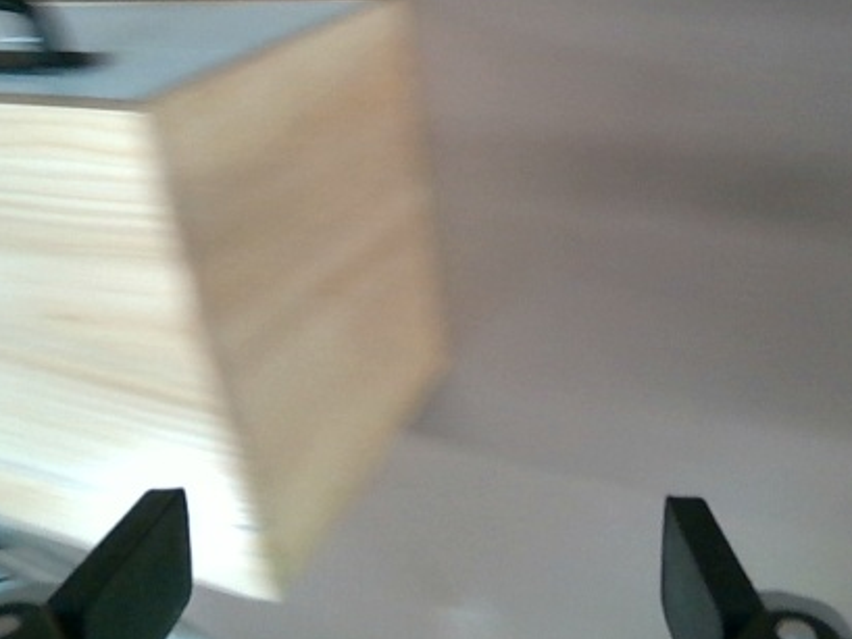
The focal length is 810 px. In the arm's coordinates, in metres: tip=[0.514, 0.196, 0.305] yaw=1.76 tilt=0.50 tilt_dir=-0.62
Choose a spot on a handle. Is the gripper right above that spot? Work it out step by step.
Handle: at (48, 53)
Where the gripper would land: (671, 98)
Error right in the picture ≈ -0.238 m
Error up in the picture ≈ 0.043 m
Picture right, in the arm's axes = (cos(yaw), sin(yaw)) = (cos(1.76), sin(1.76)) = (-0.188, 0.982)
Picture up, in the arm's axes = (-sin(yaw), cos(yaw)) = (-0.982, -0.188)
Move = error right × picture right + error up × picture up = -0.238 × (-0.188, 0.982) + 0.043 × (-0.982, -0.188) = (0.003, -0.242) m
Target = tip + move = (0.514, 0.196) + (0.003, -0.242) = (0.517, -0.046) m
Distance to move = √(0.003² + (-0.242)²) = 0.242 m
Lined up (within 0.02 m)? 0.242 ≥ 0.02, so no
